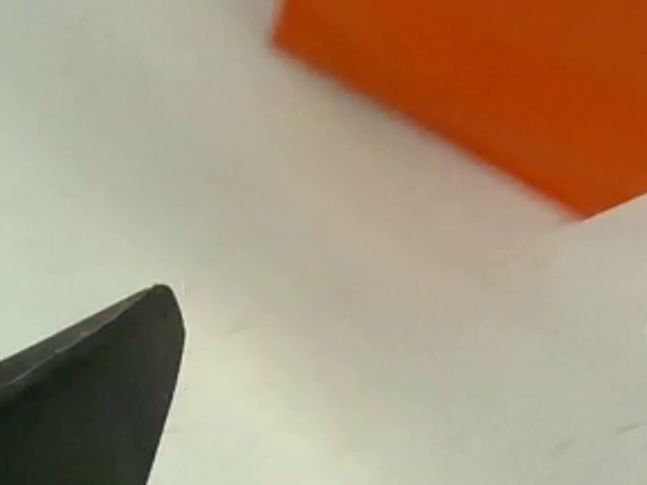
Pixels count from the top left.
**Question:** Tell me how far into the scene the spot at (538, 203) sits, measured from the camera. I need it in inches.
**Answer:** 19.8 inches

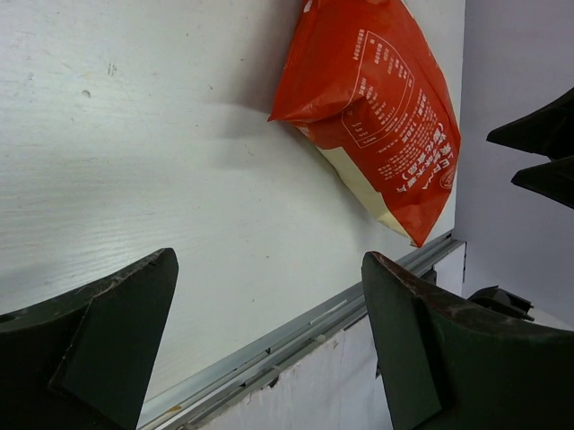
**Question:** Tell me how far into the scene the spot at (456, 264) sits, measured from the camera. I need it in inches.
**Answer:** 28.4 inches

